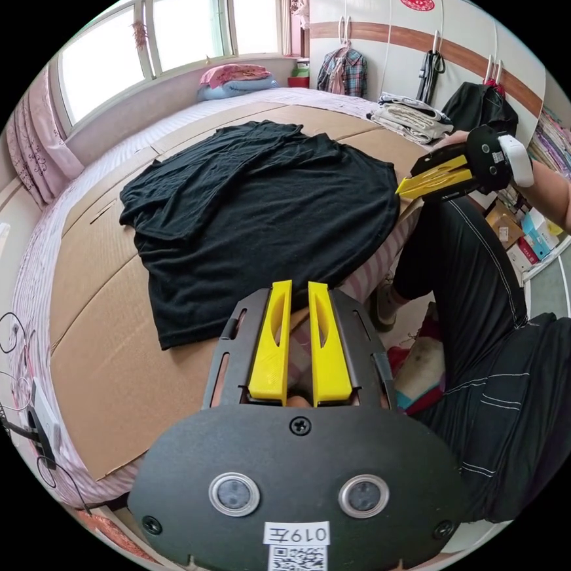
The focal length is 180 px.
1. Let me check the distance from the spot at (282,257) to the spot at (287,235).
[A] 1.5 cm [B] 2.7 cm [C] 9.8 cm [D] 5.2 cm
[D]
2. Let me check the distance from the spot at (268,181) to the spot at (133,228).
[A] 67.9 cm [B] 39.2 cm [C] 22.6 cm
[B]
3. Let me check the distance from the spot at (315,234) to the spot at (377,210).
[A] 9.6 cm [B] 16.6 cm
[B]
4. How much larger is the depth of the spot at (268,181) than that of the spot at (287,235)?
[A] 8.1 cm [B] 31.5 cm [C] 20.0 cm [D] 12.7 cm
[A]
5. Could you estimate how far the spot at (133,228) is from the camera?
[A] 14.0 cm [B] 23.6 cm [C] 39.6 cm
[C]
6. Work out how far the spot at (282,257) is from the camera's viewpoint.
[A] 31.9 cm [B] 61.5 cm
[A]
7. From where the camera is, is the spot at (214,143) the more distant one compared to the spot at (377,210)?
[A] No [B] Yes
[B]
